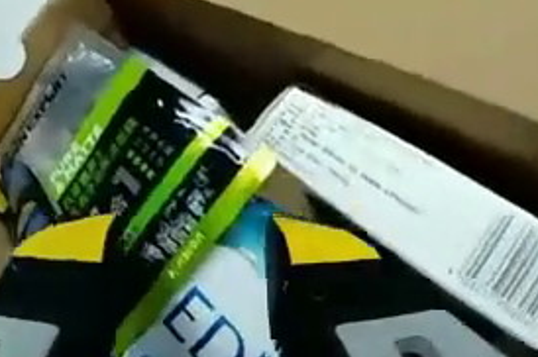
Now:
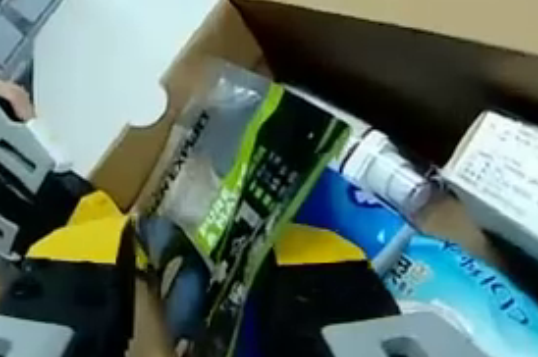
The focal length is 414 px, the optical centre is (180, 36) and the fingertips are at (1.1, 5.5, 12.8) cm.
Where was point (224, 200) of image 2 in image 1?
[74, 153]
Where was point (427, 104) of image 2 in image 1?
[251, 77]
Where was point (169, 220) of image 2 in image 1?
[25, 167]
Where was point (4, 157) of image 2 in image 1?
out of view
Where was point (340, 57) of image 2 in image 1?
[178, 28]
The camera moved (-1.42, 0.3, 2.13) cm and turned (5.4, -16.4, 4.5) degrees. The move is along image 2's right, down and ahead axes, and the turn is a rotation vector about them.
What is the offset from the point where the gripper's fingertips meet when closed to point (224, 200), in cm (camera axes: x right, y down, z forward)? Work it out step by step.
Same point in image 1: (74, 153)
Lens distortion: too large to triangulate
Depth by eye: about 14.1 cm
Right of the camera: about 1.6 cm
Down from the camera: about 6.0 cm
Offset = (right, down, depth) - fingertips = (1.6, 6.0, 14.1) - (1.1, 5.5, 12.8) = (0.5, 0.5, 1.3) cm
If I closed now, would that point be between the fingertips? maybe
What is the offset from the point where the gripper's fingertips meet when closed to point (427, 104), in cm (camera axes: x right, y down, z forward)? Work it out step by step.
Same point in image 1: (251, 77)
Lens distortion: too large to triangulate
Depth by eye: about 13.8 cm
Right of the camera: about 9.5 cm
Down from the camera: about 2.7 cm
Offset = (right, down, depth) - fingertips = (9.5, 2.7, 13.8) - (1.1, 5.5, 12.8) = (8.4, -2.8, 1.0) cm
If I closed now, would that point be between the fingertips? no
